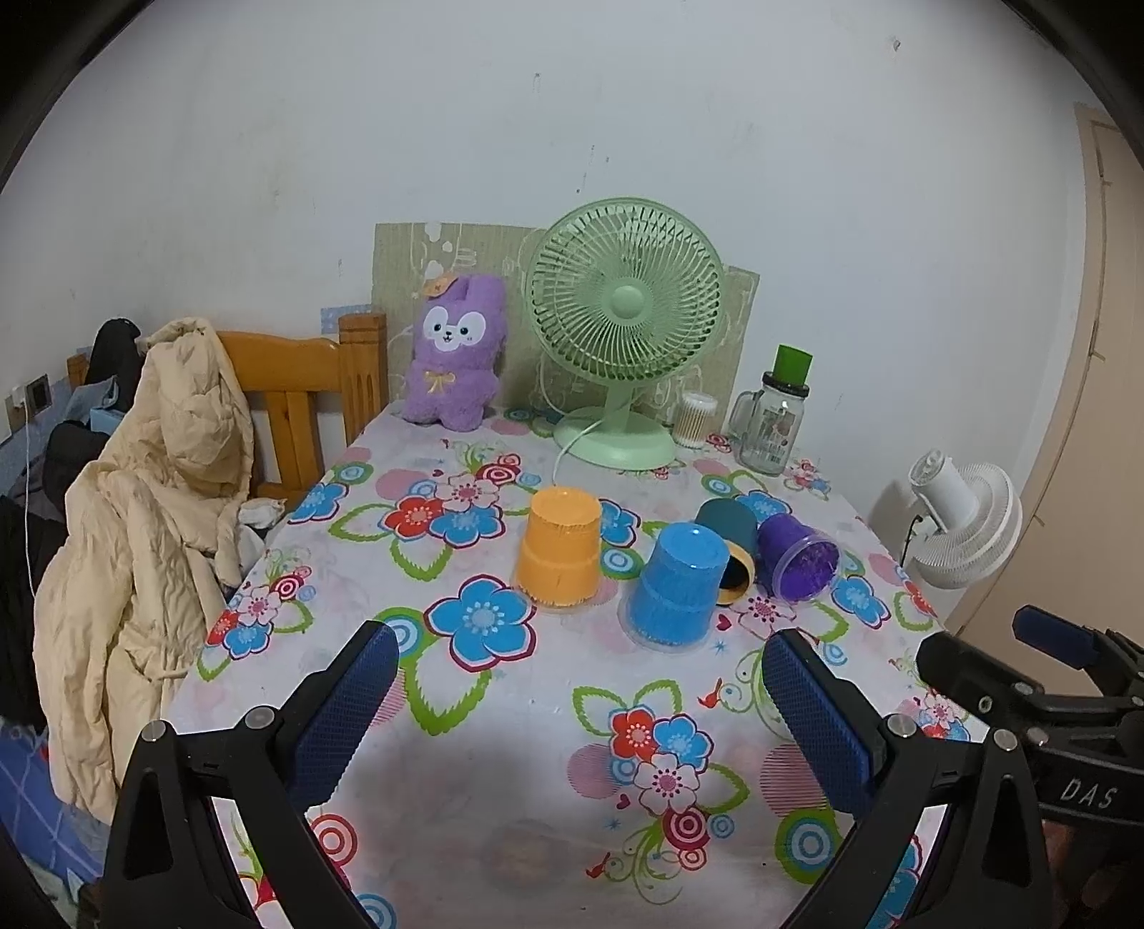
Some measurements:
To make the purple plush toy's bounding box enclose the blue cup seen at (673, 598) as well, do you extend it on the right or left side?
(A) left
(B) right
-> B
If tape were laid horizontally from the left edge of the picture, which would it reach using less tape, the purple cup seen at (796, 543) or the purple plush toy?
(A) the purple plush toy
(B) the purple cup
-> A
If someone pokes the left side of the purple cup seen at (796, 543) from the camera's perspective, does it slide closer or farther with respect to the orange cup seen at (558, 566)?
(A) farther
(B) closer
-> A
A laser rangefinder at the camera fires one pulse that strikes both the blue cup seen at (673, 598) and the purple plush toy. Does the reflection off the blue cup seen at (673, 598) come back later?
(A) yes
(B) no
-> B
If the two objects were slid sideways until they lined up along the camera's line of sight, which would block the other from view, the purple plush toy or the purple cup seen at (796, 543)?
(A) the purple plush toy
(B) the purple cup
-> B
